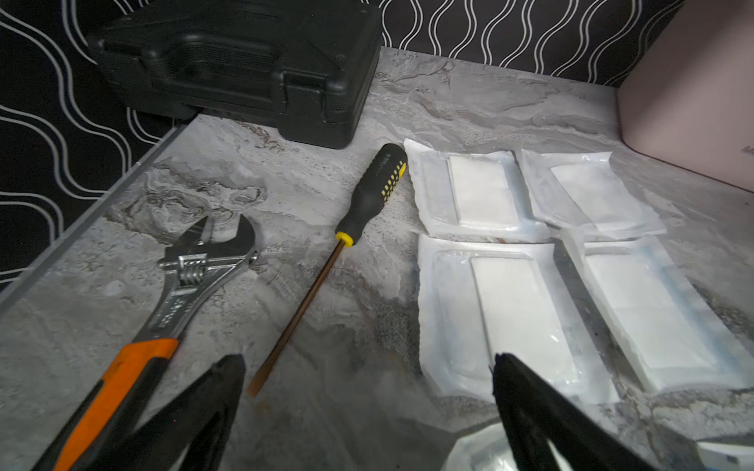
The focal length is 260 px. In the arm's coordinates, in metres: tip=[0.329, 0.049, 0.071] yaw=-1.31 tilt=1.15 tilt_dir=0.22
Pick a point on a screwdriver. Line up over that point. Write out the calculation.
Screwdriver: pixel (367, 204)
Where the gripper would land: (360, 398)
Error right in the picture ≈ 0.002 m
Error up in the picture ≈ 0.114 m
Picture right, in the arm's axes = (cos(yaw), sin(yaw)) = (cos(-1.31), sin(-1.31)) = (0.258, -0.966)
Picture up, in the arm's axes = (-sin(yaw), cos(yaw)) = (0.966, 0.258)
Move = error right · picture right + error up · picture up = 0.002 · (0.258, -0.966) + 0.114 · (0.966, 0.258) = (0.111, 0.027) m
Goal = tip + move = (0.329, 0.049) + (0.111, 0.027) = (0.440, 0.076) m
Length of the move = √(0.111² + 0.027²) = 0.114 m
Lined up before moving (within 0.02 m)? 0.114 ≥ 0.02, so no
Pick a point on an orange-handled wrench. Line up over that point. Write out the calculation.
Orange-handled wrench: pixel (192, 276)
Where the gripper would land: (360, 398)
Error right in the picture ≈ -0.111 m
Error up in the picture ≈ 0.062 m
Picture right, in the arm's axes = (cos(yaw), sin(yaw)) = (cos(-1.31), sin(-1.31)) = (0.258, -0.966)
Picture up, in the arm's axes = (-sin(yaw), cos(yaw)) = (0.966, 0.258)
Move = error right · picture right + error up · picture up = -0.111 · (0.258, -0.966) + 0.062 · (0.966, 0.258) = (0.031, 0.123) m
Goal = tip + move = (0.329, 0.049) + (0.031, 0.123) = (0.360, 0.172) m
Length of the move = √(0.031² + 0.123²) = 0.127 m
Lined up before moving (within 0.02 m)? 0.127 ≥ 0.02, so no
